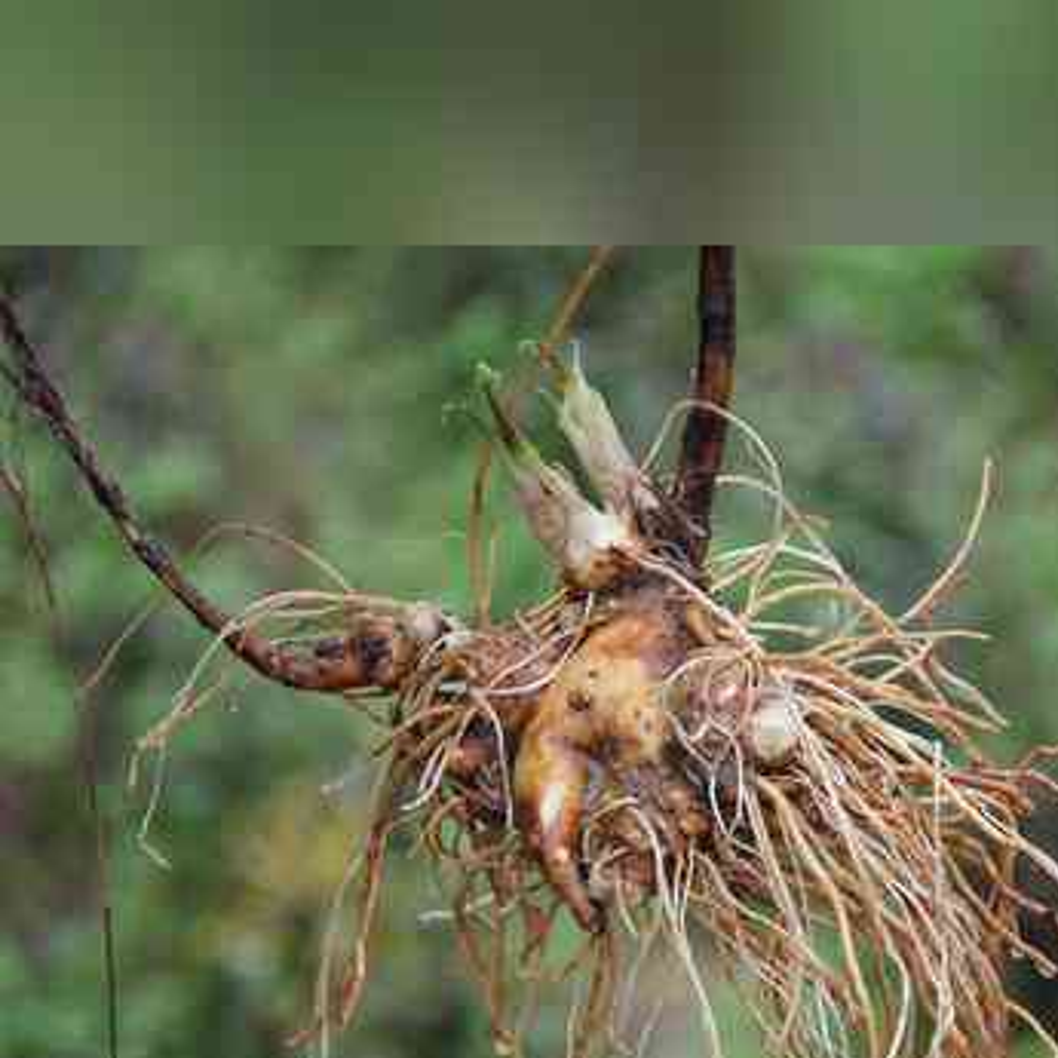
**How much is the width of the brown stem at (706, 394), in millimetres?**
6 millimetres

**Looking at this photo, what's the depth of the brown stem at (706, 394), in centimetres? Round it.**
70 centimetres

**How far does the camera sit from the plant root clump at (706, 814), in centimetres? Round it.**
73 centimetres

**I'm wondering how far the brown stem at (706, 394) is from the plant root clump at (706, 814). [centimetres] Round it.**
8 centimetres

